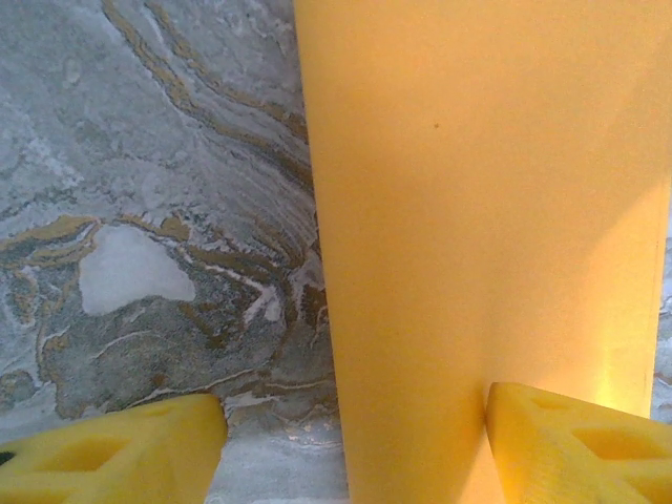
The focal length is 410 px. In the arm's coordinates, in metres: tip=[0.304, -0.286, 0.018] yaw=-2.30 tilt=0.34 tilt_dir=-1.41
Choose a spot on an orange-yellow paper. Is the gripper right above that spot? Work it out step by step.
Orange-yellow paper: at (490, 135)
Spot straight below the gripper: (345, 403)
Error right in the picture: about 0.032 m
Error up in the picture: about 0.061 m
Picture right, in the arm's axes = (cos(yaw), sin(yaw)) = (cos(-2.30), sin(-2.30)) = (-0.666, -0.746)
Picture up, in the arm's axes = (-sin(yaw), cos(yaw)) = (0.746, -0.666)
Move = error right * picture right + error up * picture up = 0.032 * (-0.666, -0.746) + 0.061 * (0.746, -0.666) = (0.024, -0.064) m
Target = tip + move = (0.304, -0.286) + (0.024, -0.064) = (0.328, -0.350) m
Distance to move = sqrt(0.024^2 + (-0.064)^2) = 0.068 m
Lined up (within 0.02 m)? 0.068 >= 0.02, so no
